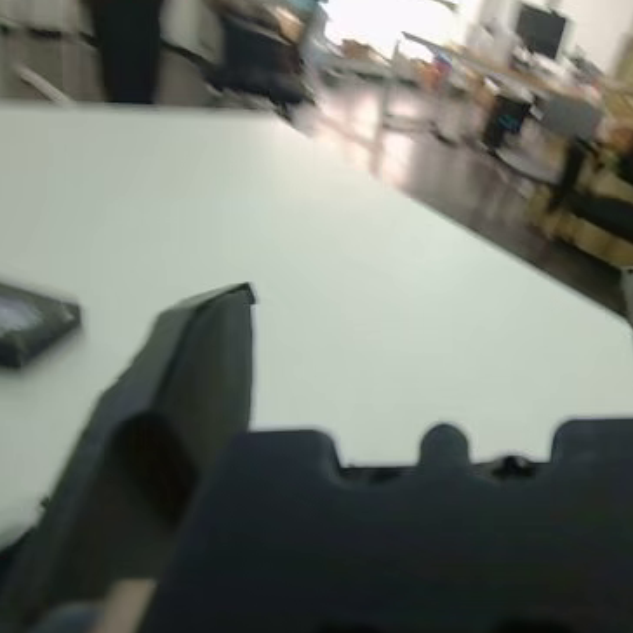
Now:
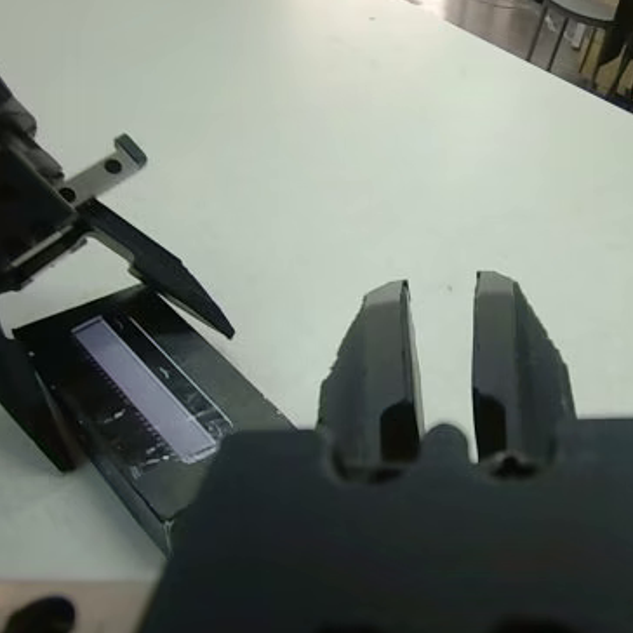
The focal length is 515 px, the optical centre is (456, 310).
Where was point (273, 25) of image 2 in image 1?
[256, 202]
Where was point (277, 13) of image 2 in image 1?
[260, 190]
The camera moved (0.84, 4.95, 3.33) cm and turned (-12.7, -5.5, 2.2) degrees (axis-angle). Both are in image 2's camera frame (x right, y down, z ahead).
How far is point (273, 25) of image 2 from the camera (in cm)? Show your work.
Match in image 1: (256, 202)
Lens distortion: small
With the camera's turn undone = (256, 202) rotated by (12.7, 5.5, -2.2) degrees = (293, 88)
Disparity in y = 88 - 25 = 63 px
Pixels from centre = 88 - 310 = -222 px
Depth = (focal length * move down - pixels from centre * move ahead) / disparity = (515 * 4.95 - (-222) * 3.33) / 63 = (2549.25 - (-739.26)) / 63 = 3288.51 / 63 = 52.2 cm
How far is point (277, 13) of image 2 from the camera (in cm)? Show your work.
Match in image 1: (260, 190)
Lens distortion: small
With the camera's turn undone = (260, 190) rotated by (12.7, 5.5, -2.2) degrees = (295, 75)
Disparity in y = 75 - 13 = 62 px
Pixels from centre = 75 - 310 = -235 px
Depth = (focal length * move down - pixels from centre * move ahead) / disparity = (515 * 4.95 - (-235) * 3.33) / 62 = (2549.25 - (-782.55)) / 62 = 3331.8 / 62 = 53.7 cm
